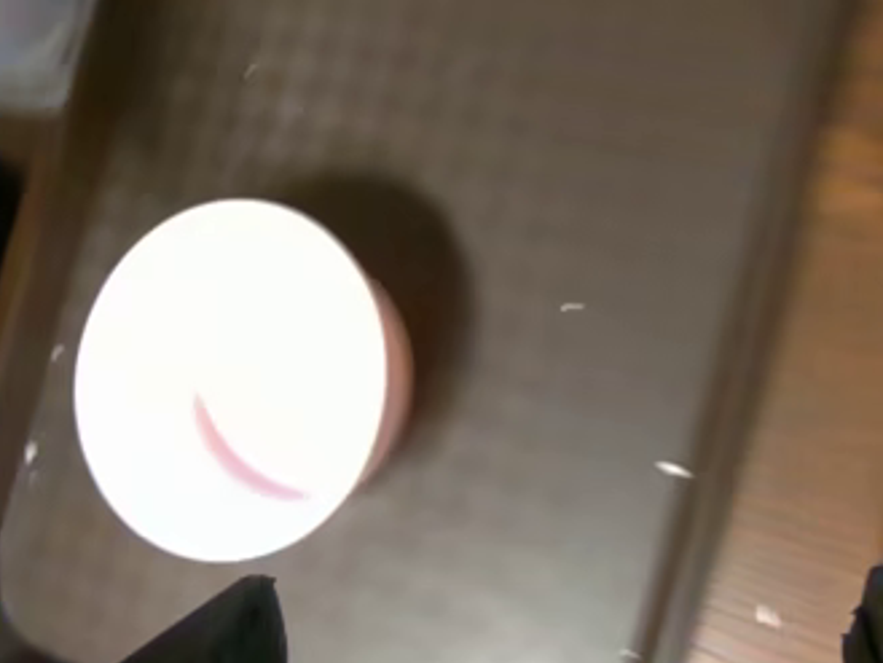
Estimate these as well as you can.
In this photo, the way the brown tray at (481, 49) must go, left or right, to reach the white bowl at (242, 385) is left.
Considering only the image's vertical axis, the way the white bowl at (242, 385) lies from the brown tray at (481, 49) is down.
